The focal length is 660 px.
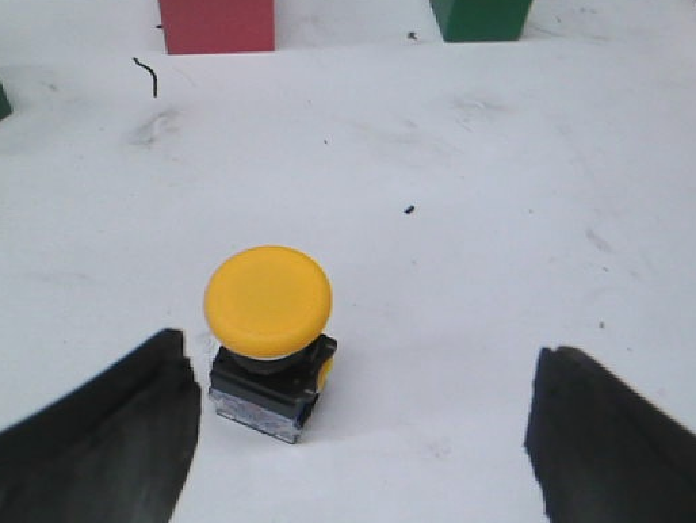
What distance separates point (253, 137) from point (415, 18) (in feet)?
0.47

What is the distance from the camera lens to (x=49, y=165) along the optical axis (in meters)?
0.32

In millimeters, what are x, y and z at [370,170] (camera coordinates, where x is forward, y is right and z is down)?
(334, 11, -46)

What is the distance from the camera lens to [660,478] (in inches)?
3.11

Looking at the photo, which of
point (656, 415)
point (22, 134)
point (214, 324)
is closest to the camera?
point (656, 415)

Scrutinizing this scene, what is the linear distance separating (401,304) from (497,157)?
0.11m

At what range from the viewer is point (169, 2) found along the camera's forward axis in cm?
34.5

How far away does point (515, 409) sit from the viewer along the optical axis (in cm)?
26.6

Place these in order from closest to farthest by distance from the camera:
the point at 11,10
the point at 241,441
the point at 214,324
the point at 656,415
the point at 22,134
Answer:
the point at 656,415
the point at 214,324
the point at 241,441
the point at 22,134
the point at 11,10

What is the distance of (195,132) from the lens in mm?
341

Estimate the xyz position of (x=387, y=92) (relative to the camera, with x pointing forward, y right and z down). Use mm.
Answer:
(368, 22, -94)

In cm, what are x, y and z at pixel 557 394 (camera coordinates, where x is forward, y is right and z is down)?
(10.5, 3.3, 2.1)

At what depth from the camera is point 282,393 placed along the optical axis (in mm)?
226

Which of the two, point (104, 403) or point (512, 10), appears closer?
point (104, 403)

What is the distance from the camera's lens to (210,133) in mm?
341

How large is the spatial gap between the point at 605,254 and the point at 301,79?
0.615 ft

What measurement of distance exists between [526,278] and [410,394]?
0.08 m

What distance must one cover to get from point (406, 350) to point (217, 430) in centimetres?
8.1

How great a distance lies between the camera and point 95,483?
8.4cm

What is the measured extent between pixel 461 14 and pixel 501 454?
0.25 metres

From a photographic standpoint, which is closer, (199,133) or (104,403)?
(104,403)

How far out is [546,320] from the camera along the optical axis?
0.951 ft

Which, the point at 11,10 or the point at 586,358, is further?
the point at 11,10
